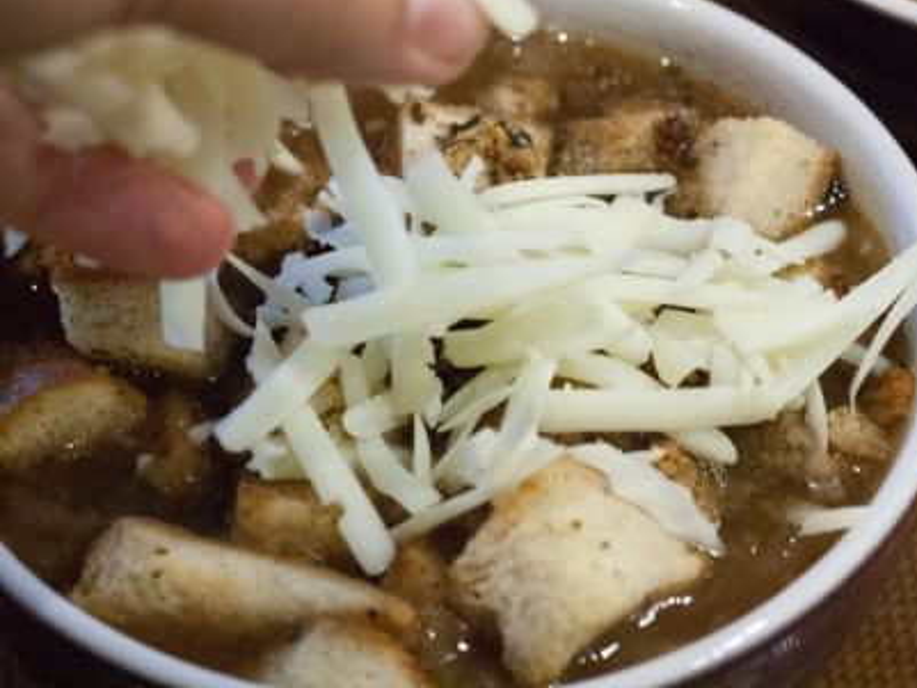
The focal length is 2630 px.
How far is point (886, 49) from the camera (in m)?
0.356
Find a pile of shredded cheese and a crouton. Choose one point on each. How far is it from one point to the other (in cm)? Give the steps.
Pile of shredded cheese: at (538, 339), depth: about 29.2 cm
Crouton: at (218, 590), depth: about 27.4 cm
Difference across the image: about 4.1 cm
Depth difference = 29.2 - 27.4 = 1.8 cm
Total distance = sqrt(difference across the image^2 + depth difference^2) = sqrt(4.1^2 + 1.8^2) = 4.5 cm
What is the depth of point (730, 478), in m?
0.295
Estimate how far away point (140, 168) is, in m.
0.246
